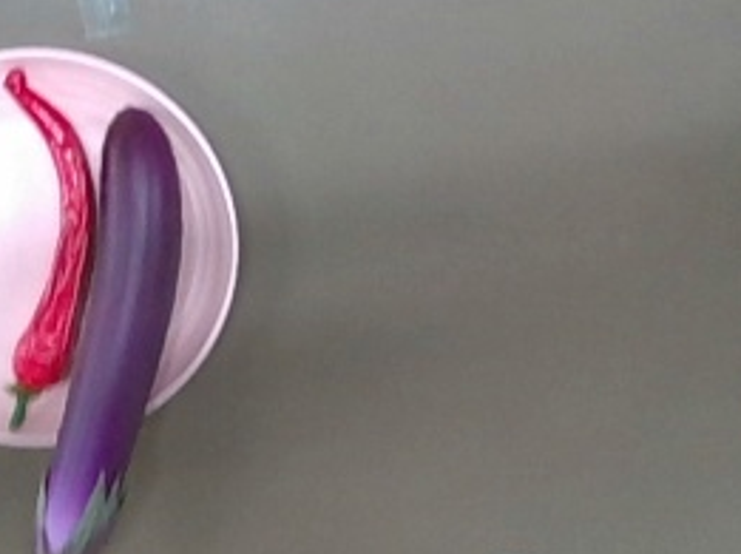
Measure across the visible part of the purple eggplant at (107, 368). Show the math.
Physical size ≈ 3.8 cm
Edge pixels: (75, 363), (153, 377)
Size in the image = √((153 − 75)² + (377 − 363)²) = 79 px
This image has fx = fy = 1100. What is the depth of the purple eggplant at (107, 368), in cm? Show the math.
Depth = focal length × physical size / size in the image = 1100 × 3.8 / 79 = 52.9 cm
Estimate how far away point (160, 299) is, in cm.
52.2
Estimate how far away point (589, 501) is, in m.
0.609
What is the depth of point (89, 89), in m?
0.551
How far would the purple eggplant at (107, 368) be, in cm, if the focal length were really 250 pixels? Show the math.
Depth = focal length × physical size / size in the image = 250 × 3.8 / 79 = 12.0 cm
